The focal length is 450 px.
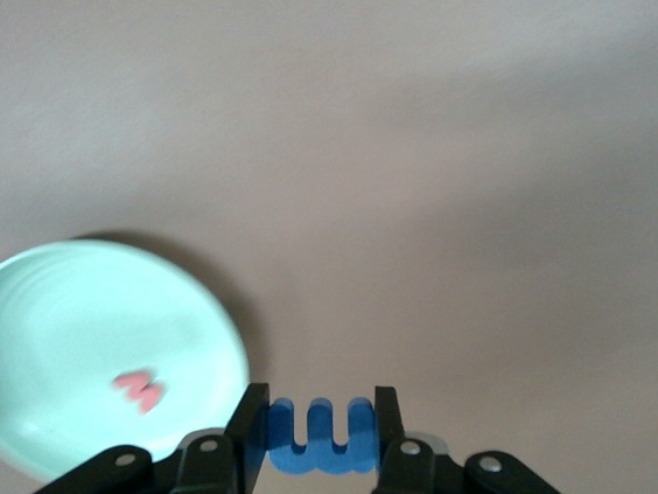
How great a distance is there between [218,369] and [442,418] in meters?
0.185

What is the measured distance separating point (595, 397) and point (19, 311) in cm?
45.1

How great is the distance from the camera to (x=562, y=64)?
28.8 centimetres

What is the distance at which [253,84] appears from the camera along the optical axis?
0.951ft

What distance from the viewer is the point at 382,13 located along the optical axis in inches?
10.96

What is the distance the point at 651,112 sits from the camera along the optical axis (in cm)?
29.6

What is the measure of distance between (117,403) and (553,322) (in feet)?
1.126

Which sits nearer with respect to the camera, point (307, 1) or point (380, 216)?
point (307, 1)

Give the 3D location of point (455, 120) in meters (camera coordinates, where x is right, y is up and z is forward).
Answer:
(0.084, 0.084, 0.297)

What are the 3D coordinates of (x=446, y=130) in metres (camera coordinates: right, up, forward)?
(0.078, 0.078, 0.299)

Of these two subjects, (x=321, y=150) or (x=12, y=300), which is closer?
(x=321, y=150)

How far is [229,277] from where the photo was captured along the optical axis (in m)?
0.328

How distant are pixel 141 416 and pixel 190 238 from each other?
0.492ft

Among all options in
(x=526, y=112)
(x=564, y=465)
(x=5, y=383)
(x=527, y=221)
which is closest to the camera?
(x=526, y=112)

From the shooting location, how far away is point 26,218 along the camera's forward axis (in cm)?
31.4

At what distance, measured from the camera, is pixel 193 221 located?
1.035ft

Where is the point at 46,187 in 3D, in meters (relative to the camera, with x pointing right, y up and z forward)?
(-0.188, 0.040, 0.308)

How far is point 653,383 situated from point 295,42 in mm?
385

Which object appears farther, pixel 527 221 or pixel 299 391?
pixel 299 391

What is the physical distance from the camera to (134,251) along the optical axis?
29.3 centimetres

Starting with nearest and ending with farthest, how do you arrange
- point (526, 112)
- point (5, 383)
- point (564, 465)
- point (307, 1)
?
point (307, 1) < point (526, 112) < point (5, 383) < point (564, 465)

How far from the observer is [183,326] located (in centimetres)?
33.4

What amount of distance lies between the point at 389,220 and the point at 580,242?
0.144 meters
